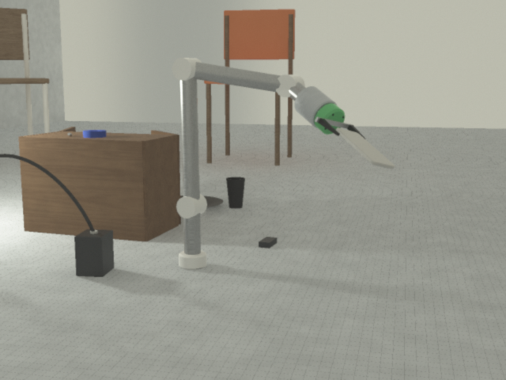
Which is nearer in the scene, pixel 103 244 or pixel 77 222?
pixel 103 244

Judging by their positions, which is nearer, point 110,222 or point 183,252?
point 183,252

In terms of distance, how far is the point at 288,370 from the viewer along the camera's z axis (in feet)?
3.495

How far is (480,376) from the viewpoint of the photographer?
3.433 ft

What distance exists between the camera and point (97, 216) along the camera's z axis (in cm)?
192.9

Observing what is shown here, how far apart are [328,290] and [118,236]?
0.730m

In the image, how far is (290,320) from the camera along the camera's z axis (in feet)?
4.221

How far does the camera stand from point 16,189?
9.069 feet

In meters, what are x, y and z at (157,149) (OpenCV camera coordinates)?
(-0.280, -0.120, 1.927)

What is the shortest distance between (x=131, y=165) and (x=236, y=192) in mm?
570

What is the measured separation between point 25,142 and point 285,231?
830 millimetres

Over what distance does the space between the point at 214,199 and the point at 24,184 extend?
0.740 meters

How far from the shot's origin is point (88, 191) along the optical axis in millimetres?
1926

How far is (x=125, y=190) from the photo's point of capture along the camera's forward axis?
188.6cm

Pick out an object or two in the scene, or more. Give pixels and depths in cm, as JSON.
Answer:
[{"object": "cup", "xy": [236, 191], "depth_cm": 235.2}, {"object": "block", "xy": [267, 242], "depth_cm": 182.1}]

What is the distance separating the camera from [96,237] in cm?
154.5

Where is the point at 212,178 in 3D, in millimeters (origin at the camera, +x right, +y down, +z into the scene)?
(-191, -54, 3070)

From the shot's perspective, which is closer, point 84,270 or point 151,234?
point 84,270
